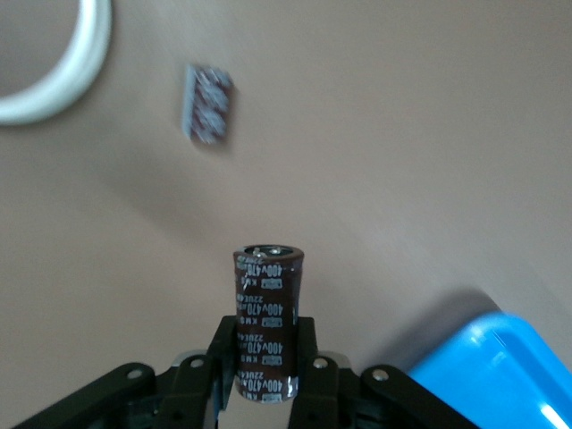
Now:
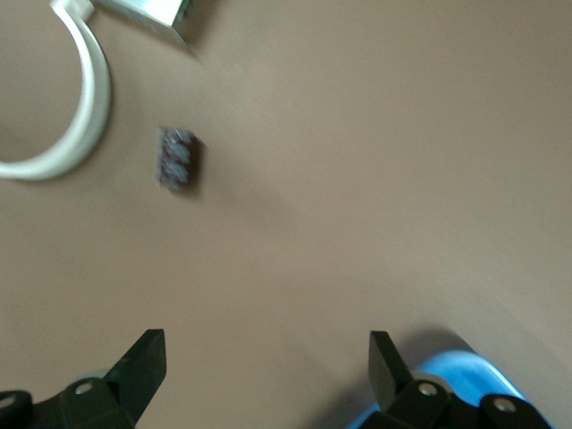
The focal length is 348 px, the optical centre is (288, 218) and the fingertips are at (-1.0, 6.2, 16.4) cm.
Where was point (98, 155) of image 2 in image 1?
[95, 95]
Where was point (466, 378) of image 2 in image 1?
[501, 337]
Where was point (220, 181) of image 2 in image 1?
[253, 132]
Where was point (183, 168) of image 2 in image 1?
[219, 117]
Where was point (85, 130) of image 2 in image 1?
[83, 62]
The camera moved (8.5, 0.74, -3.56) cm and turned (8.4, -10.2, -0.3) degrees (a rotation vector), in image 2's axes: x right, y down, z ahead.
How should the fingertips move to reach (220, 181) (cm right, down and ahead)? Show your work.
Match in image 1: (253, 132)
Lens distortion: small
Without the rotation = (253, 132) rotated by (-8.4, 10.2, 0.3) degrees = (316, 185)
Disparity in x = 316 - 220 = 96 px
Pixels from centre = 316 - 288 = 28 px
Depth = (focal length × move right - pixels from centre × move ahead) / disparity = (348 × 8.5 - 28 × (-3.56)) / 96 = (2958 - (-99.68)) / 96 = 3057.68 / 96 = 31.9 cm
Right of the camera = (x - centre x) × depth / focal length = (220 - 288) × 31.9 / 348 = -6.2 cm
Down from the camera = (y - centre y) × depth / focal length = (181 - 218) × 31.9 / 348 = -3.4 cm
From the fingertips = (right, down, depth) - fingertips = (-6.2, -3.4, 31.9) - (-1.0, 6.2, 16.4) = (-5.2, -9.6, 15.5) cm
Would the fingertips close on that exact spot? no
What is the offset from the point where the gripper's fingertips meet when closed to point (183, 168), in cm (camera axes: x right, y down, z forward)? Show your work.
Match in image 1: (219, 117)
Lens distortion: small
Without the rotation = (219, 117) rotated by (-8.4, 10.2, 0.3) degrees = (283, 172)
Disparity in x = 283 - 183 = 100 px
Pixels from centre = 283 - 288 = -5 px
Depth = (focal length × move right - pixels from centre × move ahead) / disparity = (348 × 8.5 - (-5) × (-3.56)) / 100 = (2958 - 17.8) / 100 = 2940.2 / 100 = 29.4 cm
Right of the camera = (x - centre x) × depth / focal length = (183 - 288) × 29.4 / 348 = -8.9 cm
Down from the camera = (y - centre y) × depth / focal length = (168 - 218) × 29.4 / 348 = -4.2 cm
From the fingertips = (right, down, depth) - fingertips = (-8.9, -4.2, 29.4) - (-1.0, 6.2, 16.4) = (-7.9, -10.4, 13.0) cm
Would the fingertips close on that exact spot? no
